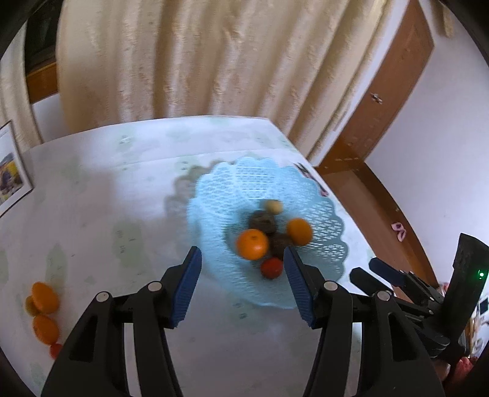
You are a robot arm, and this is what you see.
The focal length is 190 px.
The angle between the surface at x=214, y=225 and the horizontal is 40°.
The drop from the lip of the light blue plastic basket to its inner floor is 5.1 centimetres.
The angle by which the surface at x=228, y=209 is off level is 29°.
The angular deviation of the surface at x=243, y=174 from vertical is 37°.
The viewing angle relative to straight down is 42°.
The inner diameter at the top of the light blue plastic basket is 20.2 centimetres.
